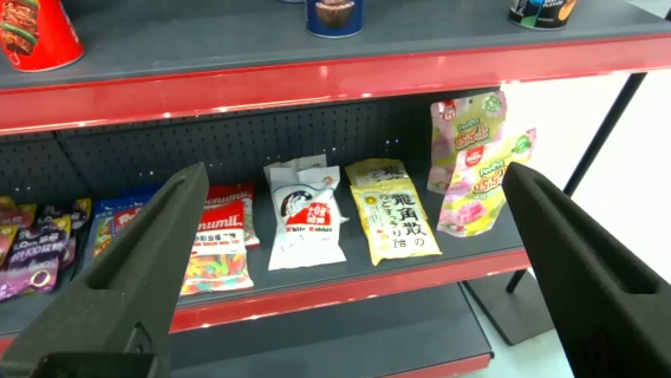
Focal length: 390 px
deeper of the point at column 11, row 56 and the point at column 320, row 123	the point at column 320, row 123
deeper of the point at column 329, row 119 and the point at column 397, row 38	the point at column 329, row 119
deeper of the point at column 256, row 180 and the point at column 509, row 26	the point at column 256, row 180
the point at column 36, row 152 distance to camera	0.734 metres
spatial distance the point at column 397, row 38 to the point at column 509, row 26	0.148 metres
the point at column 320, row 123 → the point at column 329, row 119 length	0.020 metres
